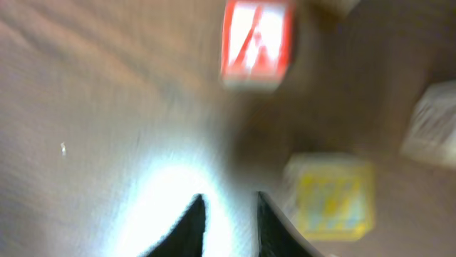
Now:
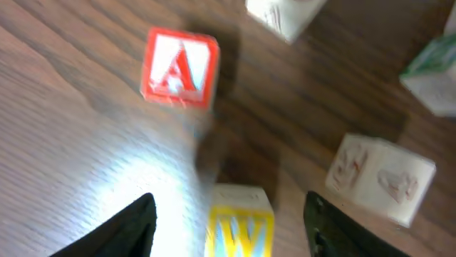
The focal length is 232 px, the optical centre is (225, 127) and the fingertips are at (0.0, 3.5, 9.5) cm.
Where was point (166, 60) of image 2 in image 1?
[244, 30]
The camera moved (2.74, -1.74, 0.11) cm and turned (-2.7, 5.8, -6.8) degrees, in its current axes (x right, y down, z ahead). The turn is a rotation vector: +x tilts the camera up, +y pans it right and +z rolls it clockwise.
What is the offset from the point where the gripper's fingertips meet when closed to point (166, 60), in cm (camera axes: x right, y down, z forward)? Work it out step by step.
Same point in image 1: (244, 30)
Lens distortion: small
With the camera's turn undone = (244, 30) rotated by (2.7, -5.8, 6.8) degrees = (233, 19)
Shift in x = 233 − 166 = 67 px
Pixels from centre = 233 − 225 = 8 px
Depth = (focal length × move right − pixels from centre × move ahead) ÷ shift = (232 × 2.74 − 8 × 0.11) ÷ 67 = (635.68 − 0.88) ÷ 67 = 634.8 ÷ 67 = 9.5 cm
Right of the camera = (x − centre x) × depth ÷ focal length = (166 − 225) × 9.5 ÷ 232 = -2.4 cm
Down from the camera = (y − centre y) × depth ÷ focal length = (60 − 127) × 9.5 ÷ 232 = -2.7 cm
From the fingertips = (right, down, depth) − fingertips = (-2.4, -2.7, 9.5) − (0.0, 3.5, 9.5) = (-2.4, -6.2, 0.0) cm
Between the fingers? no
